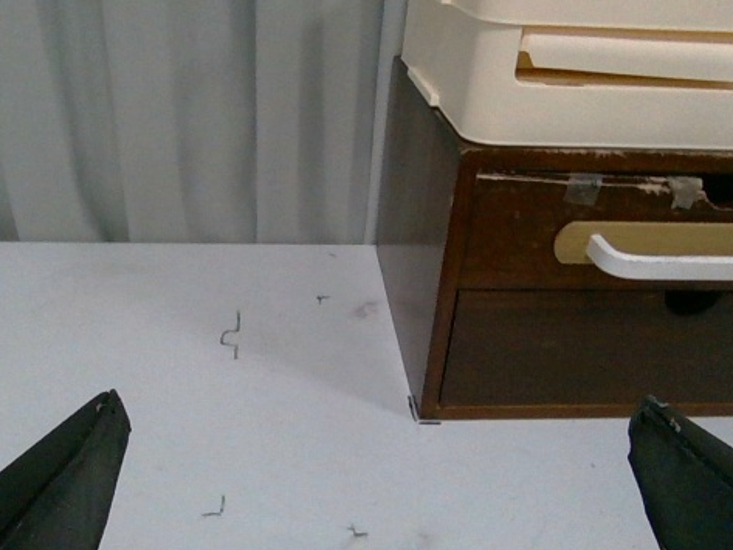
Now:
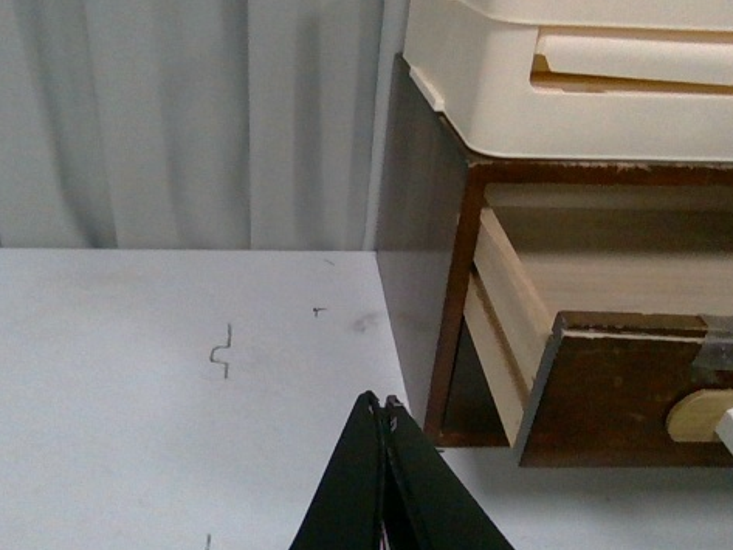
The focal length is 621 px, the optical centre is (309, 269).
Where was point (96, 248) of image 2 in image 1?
[110, 242]
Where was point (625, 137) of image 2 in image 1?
[602, 126]
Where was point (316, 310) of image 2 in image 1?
[320, 298]
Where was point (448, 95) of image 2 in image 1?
[442, 90]
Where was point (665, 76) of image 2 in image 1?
[637, 71]
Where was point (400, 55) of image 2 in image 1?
[398, 57]
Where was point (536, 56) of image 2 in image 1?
[521, 53]
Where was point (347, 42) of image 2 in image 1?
[349, 45]
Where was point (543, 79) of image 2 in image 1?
[527, 74]
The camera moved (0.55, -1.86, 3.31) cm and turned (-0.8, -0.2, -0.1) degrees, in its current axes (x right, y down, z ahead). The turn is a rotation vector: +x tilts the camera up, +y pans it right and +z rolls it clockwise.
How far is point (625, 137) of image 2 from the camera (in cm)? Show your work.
In image 1: (602, 126)
Lens distortion: small
With the camera's turn undone = (602, 126) rotated by (0.8, 0.2, 0.1) degrees = (606, 117)
Shift in y = 117 − 137 = -20 px
Pixels from centre = 117 − 269 = -152 px
Depth = (focal length × move down − pixels from centre × move ahead) / shift = (621 × (-1.86) − (-152) × 3.31) / (-20) = (-1155.06 − (-503.12)) / (-20) = -651.94 / (-20) = 32.6 cm
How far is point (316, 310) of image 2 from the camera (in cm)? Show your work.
In image 1: (320, 298)
Lens distortion: small
With the camera's turn undone = (320, 298) rotated by (0.8, 0.2, 0.1) degrees = (322, 289)
Shift in y = 289 − 310 = -21 px
Pixels from centre = 289 − 269 = 20 px
Depth = (focal length × move down − pixels from centre × move ahead) / shift = (621 × (-1.86) − 20 × 3.31) / (-21) = (-1155.06 − 66.2) / (-21) = -1221.26 / (-21) = 58.2 cm
